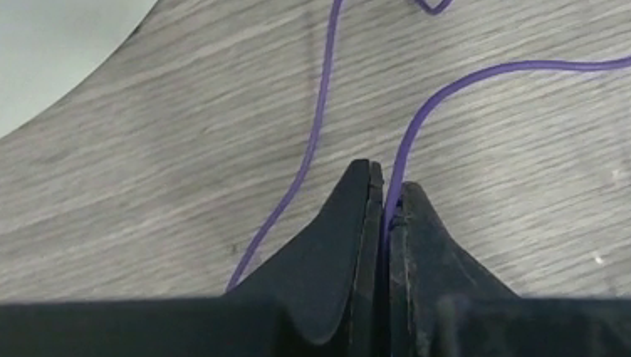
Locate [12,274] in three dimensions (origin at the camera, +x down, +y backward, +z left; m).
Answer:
(0.025, -0.208, 0.080)

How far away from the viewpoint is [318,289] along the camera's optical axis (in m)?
0.087

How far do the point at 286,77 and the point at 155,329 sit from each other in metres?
0.157

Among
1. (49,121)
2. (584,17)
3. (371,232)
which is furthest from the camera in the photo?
(49,121)

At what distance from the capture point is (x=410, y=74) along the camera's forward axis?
0.609 ft

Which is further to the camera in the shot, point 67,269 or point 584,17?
point 67,269

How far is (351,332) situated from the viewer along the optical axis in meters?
0.071

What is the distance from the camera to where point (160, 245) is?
0.202 m

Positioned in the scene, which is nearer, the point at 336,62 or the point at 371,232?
the point at 371,232

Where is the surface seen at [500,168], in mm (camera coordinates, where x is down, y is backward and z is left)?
(-3, -188, -49)

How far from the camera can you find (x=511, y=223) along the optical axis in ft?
0.627

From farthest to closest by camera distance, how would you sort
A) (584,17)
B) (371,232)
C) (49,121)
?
(49,121) > (584,17) > (371,232)

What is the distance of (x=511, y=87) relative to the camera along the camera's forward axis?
18.4 cm

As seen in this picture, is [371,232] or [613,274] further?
[613,274]

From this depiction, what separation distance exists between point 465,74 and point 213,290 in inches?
3.50

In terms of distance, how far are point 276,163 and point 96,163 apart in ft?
0.156

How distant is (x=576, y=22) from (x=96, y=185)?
0.437ft

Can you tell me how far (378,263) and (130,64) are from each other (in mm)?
118

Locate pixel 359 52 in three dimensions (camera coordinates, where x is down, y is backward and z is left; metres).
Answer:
(-0.033, -0.186, -0.012)

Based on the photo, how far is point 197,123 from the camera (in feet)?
0.638

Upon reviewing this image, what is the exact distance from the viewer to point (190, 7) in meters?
0.188

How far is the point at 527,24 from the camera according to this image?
18.0cm
